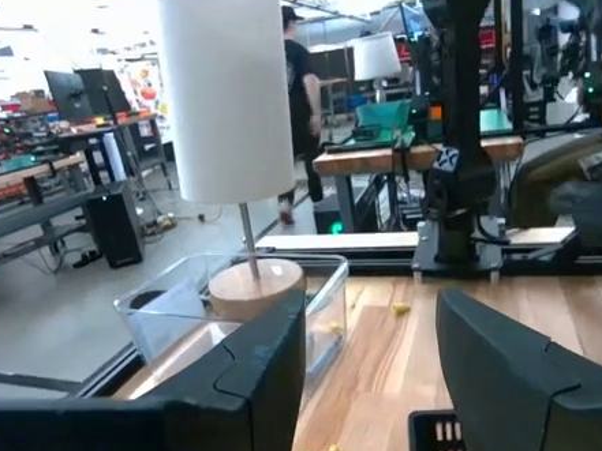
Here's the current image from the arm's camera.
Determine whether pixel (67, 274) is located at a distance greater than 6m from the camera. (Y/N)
N
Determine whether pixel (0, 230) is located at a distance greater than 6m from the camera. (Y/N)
N
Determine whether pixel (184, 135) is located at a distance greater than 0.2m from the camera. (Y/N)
Y
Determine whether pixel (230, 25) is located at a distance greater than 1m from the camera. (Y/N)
N
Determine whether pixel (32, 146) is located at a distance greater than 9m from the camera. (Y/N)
N
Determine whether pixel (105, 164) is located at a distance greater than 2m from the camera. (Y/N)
Y
